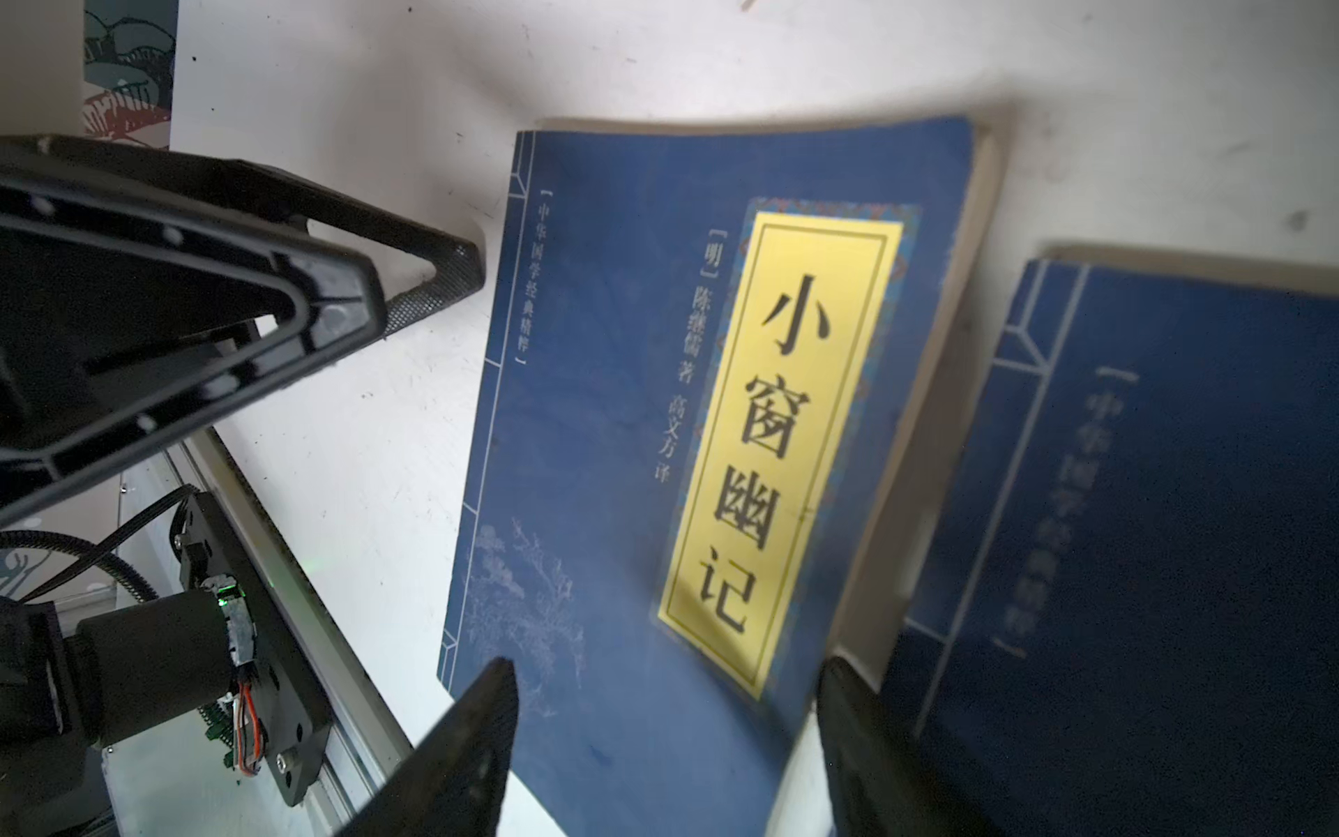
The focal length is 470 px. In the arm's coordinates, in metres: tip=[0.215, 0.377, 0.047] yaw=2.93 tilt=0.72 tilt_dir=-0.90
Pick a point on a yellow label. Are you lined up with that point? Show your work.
Yellow label: pixel (816, 274)
Spot straight below the gripper: (703, 643)
Error right in the picture ~ 0.026 m
Error up in the picture ~ 0.075 m
Picture right, in the arm's axes = (cos(yaw), sin(yaw)) = (cos(2.93), sin(2.93)) = (-0.978, 0.210)
Picture up, in the arm's axes = (-sin(yaw), cos(yaw)) = (-0.210, -0.978)
Move = error right * picture right + error up * picture up = 0.026 * (-0.978, 0.210) + 0.075 * (-0.210, -0.978) = (-0.041, -0.068) m
Target = tip + move = (0.215, 0.377) + (-0.041, -0.068) = (0.174, 0.309) m
Length of the move = sqrt((-0.041)**2 + (-0.068)**2) = 0.079 m
Lined up (within 0.02 m)? 0.079 >= 0.02, so no
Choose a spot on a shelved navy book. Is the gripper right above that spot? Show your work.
Shelved navy book: pixel (732, 280)
Spot straight below the gripper: (703, 643)
Error right in the picture ~ 0.008 m
Error up in the picture ~ 0.076 m
Picture right, in the arm's axes = (cos(yaw), sin(yaw)) = (cos(2.93), sin(2.93)) = (-0.978, 0.210)
Picture up, in the arm's axes = (-sin(yaw), cos(yaw)) = (-0.210, -0.978)
Move = error right * picture right + error up * picture up = 0.008 * (-0.978, 0.210) + 0.076 * (-0.210, -0.978) = (-0.024, -0.073) m
Target = tip + move = (0.215, 0.377) + (-0.024, -0.073) = (0.191, 0.304) m
Length of the move = sqrt((-0.024)**2 + (-0.073)**2) = 0.077 m
Lined up (within 0.02 m)? 0.077 >= 0.02, so no
